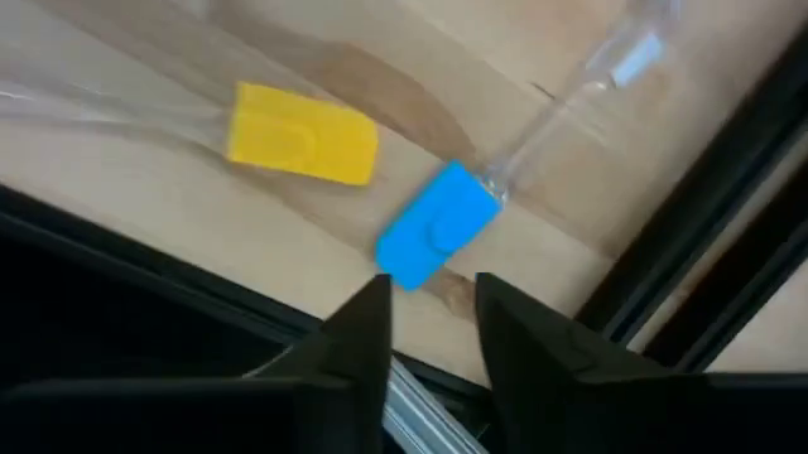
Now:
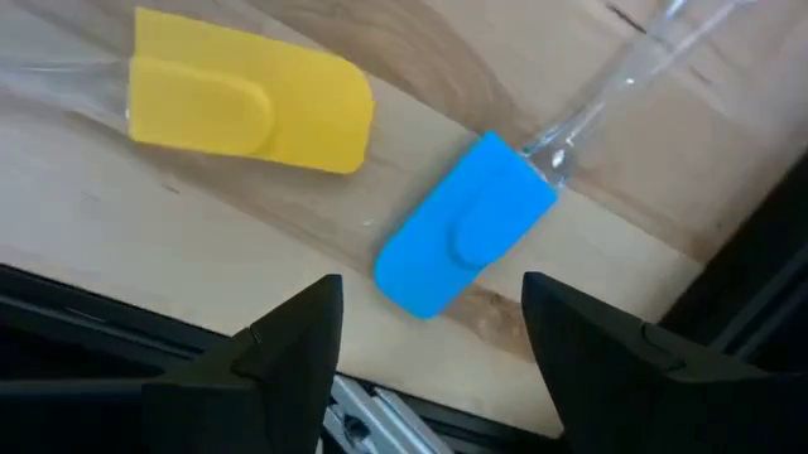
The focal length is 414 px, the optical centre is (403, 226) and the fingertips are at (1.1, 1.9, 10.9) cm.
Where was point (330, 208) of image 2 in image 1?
[346, 209]
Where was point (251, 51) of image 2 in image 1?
[307, 108]
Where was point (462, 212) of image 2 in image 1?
[437, 216]
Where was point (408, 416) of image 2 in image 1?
[408, 378]
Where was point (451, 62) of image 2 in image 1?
[428, 115]
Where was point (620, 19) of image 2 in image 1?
[539, 91]
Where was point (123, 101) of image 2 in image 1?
[224, 136]
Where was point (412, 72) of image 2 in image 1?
[403, 121]
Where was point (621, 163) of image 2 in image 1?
[546, 186]
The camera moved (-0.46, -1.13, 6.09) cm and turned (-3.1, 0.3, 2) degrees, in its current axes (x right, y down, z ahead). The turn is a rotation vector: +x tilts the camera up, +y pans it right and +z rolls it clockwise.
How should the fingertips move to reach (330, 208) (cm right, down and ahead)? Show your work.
In image 1: (346, 209)
Lens distortion: small
With the camera's turn undone = (346, 209) rotated by (3.1, -0.3, -2) degrees = (343, 189)
Shift in y = 189 − 208 = -19 px
Pixels from centre = 189 − 226 = -37 px
Depth = (focal length × move down − pixels from centre × move ahead) ÷ shift = (414 × (-1.13) − (-37) × 6.09) ÷ (-19) = (-467.82 − (-225.33)) ÷ (-19) = -242.49 ÷ (-19) = 12.8 cm
Right of the camera = (x − centre x) × depth ÷ focal length = (330 − 403) × 12.8 ÷ 414 = -2.3 cm
Down from the camera = (y − centre y) × depth ÷ focal length = (208 − 226) × 12.8 ÷ 414 = -0.6 cm
Offset = (right, down, depth) − fingertips = (-2.3, -0.6, 12.8) − (1.1, 1.9, 10.9) = (-3.4, -2.5, 1.9) cm
Between the fingers? no
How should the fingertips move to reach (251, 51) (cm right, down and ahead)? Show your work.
In image 1: (307, 108)
Lens distortion: small
With the camera's turn undone = (307, 108) rotated by (3.1, -0.3, -2) degrees = (299, 87)
Shift in x = 299 − 251 = 48 px
Pixels from centre = 299 − 403 = -104 px
Depth = (focal length × move right − pixels from centre × move ahead) ÷ shift = (414 × (-0.46) − (-104) × 6.09) ÷ 48 = (-190.44 − (-633.36)) ÷ 48 = 442.92 ÷ 48 = 9.2 cm
Right of the camera = (x − centre x) × depth ÷ focal length = (251 − 403) × 9.2 ÷ 414 = -3.4 cm
Down from the camera = (y − centre y) × depth ÷ focal length = (51 − 226) × 9.2 ÷ 414 = -3.9 cm
Offset = (right, down, depth) − fingertips = (-3.4, -3.9, 9.2) − (1.1, 1.9, 10.9) = (-4.5, -5.8, -1.7) cm
Between the fingers? no
